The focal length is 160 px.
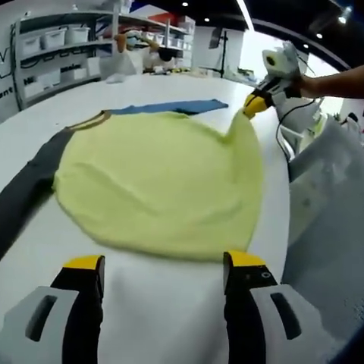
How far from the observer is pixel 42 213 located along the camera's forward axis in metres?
0.15

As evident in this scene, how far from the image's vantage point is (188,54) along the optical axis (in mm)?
3698

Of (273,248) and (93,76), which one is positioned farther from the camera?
(93,76)

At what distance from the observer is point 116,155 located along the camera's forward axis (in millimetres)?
249

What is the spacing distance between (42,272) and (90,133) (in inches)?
11.51

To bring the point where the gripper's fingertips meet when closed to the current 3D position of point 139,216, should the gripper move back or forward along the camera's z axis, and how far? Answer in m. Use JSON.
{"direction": "forward", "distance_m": 0.051}

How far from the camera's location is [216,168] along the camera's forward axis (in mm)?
259

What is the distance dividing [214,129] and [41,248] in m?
0.40

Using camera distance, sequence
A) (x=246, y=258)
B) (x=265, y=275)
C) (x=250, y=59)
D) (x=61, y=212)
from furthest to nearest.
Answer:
(x=250, y=59)
(x=61, y=212)
(x=246, y=258)
(x=265, y=275)

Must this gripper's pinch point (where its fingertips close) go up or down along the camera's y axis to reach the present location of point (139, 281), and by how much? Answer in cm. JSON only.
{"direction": "down", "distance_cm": 4.2}

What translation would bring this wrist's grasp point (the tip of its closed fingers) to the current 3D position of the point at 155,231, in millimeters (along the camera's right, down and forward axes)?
(-10, 3, 41)

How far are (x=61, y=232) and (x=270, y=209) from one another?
277mm

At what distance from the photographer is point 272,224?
0.19 metres

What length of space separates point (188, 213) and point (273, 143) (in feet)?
1.14

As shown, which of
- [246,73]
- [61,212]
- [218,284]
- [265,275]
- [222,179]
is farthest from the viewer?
[246,73]

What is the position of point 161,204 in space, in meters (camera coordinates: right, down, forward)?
(-0.025, 0.028, 0.191)

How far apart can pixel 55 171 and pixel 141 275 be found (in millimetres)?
206

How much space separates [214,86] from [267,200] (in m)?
1.01

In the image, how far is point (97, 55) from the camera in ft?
6.31

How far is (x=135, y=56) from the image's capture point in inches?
52.25

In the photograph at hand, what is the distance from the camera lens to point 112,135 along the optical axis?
0.30 m

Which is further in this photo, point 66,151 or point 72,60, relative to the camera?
point 72,60

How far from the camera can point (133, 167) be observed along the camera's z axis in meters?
0.23

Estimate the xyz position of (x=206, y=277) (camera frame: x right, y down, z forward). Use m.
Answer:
(0.026, 0.092, 0.135)

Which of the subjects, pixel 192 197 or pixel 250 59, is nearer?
pixel 192 197

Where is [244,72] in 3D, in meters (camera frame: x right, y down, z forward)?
(1.595, -2.586, 3.003)

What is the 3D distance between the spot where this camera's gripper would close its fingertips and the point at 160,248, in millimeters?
32
